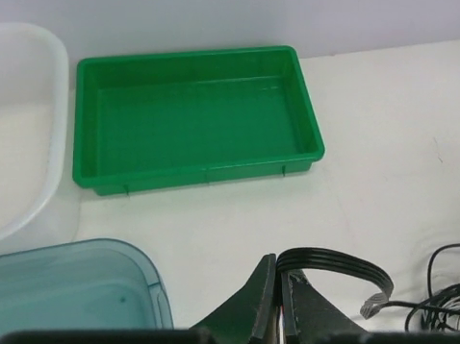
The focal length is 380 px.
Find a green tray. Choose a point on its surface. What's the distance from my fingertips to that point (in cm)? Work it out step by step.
Where the fingertips would meet: at (279, 261), depth ~ 14.9 cm
Green tray: at (166, 120), depth ~ 66.1 cm
Forward = object depth - fingertip depth = 66.1 - 14.9 = 51.2 cm
Right of the fingertips ~ -20.3 cm
Down from the fingertips ~ -18.9 cm
Total distance = sqrt(forward**2 + right**2 + down**2) = sqrt(51.2**2 + (-20.3)**2 + (-18.9)**2) = 58.2 cm
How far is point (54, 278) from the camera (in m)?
0.510
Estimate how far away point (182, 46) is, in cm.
66.2
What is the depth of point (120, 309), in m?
0.518
